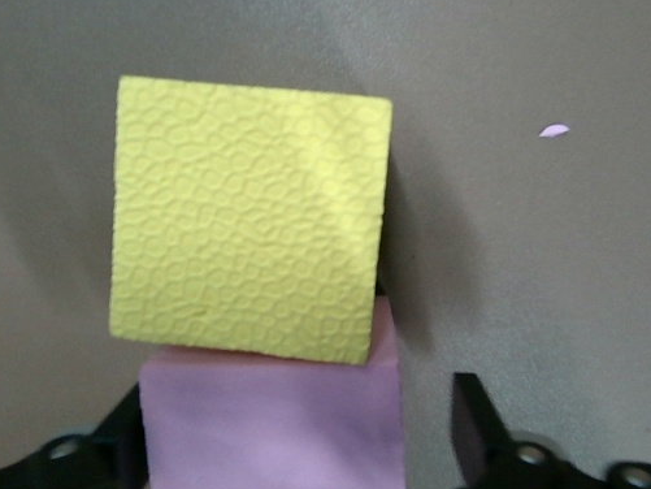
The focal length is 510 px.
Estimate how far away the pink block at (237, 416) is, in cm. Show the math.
Physical size ≈ 6.2 cm
Opposite edges: (145, 424), (402, 404)
Size in pixels = √((402 - 145)² + (424 - 404)²) = 258 px
Depth = focal length × physical size / size in pixels = 510 × 6.2 / 258 = 12.3 cm
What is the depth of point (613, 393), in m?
0.176
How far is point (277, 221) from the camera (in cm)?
11.2
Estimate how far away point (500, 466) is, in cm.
10.3
